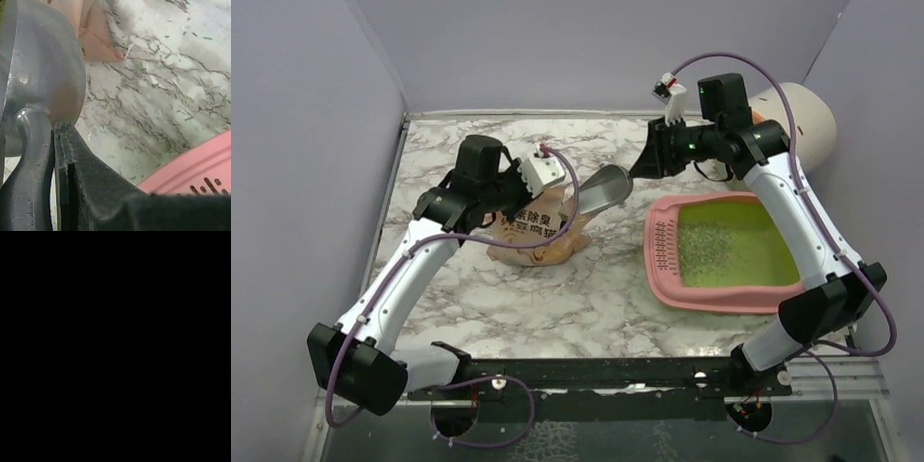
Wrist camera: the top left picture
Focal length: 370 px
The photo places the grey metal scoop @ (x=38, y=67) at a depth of 15 centimetres.
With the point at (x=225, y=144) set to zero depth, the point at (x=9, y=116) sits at -18 centimetres.
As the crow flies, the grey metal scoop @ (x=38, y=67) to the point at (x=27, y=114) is 2 centimetres.
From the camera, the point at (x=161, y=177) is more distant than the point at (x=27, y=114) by 19 centimetres.
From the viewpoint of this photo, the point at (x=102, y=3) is 44 centimetres away.
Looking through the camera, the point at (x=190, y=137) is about 42 centimetres away.
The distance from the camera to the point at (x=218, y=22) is 41 centimetres.
